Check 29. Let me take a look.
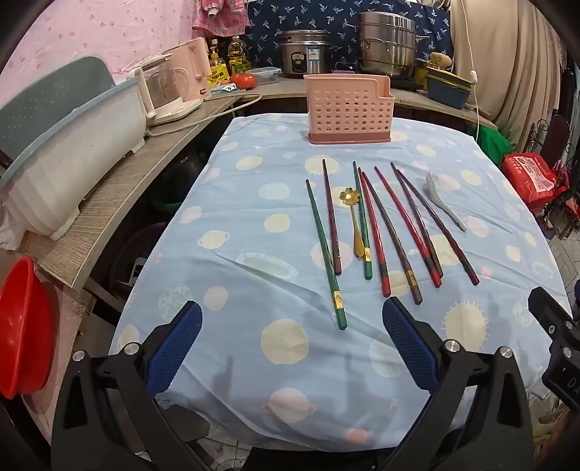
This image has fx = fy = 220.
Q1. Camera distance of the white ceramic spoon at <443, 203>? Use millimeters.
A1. 282 millimeters

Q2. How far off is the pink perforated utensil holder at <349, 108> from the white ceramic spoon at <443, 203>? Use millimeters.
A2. 255 millimeters

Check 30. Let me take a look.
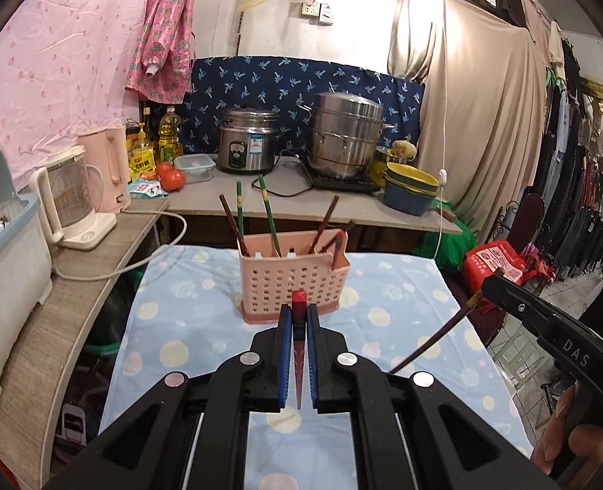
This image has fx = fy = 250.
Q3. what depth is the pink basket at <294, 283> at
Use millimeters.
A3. 389 millimeters

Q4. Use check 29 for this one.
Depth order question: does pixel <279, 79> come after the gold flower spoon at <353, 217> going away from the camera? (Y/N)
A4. Y

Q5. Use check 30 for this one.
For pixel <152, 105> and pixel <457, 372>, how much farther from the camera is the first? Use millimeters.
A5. 592 millimeters

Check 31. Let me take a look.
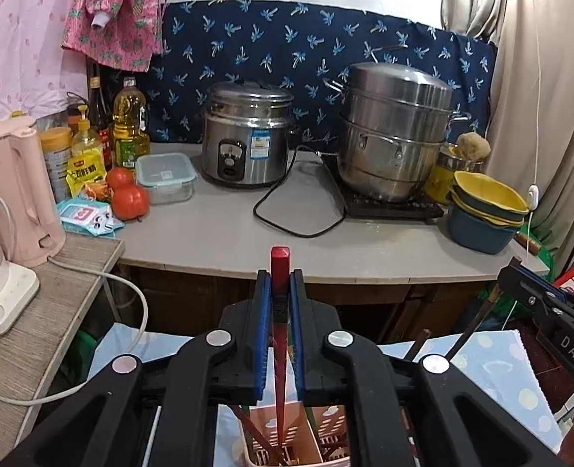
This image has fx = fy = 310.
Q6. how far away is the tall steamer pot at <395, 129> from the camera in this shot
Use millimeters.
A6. 634 millimeters

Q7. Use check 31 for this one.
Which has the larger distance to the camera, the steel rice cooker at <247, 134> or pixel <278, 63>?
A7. Pixel <278, 63>

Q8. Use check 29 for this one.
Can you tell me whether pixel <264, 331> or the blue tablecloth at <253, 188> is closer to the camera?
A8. Pixel <264, 331>

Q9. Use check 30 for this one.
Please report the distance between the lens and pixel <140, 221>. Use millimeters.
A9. 534 millimeters

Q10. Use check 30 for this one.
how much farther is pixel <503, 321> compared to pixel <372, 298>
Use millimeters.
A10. 374 millimeters

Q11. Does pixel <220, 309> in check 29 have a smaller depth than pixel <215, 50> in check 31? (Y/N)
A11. Y

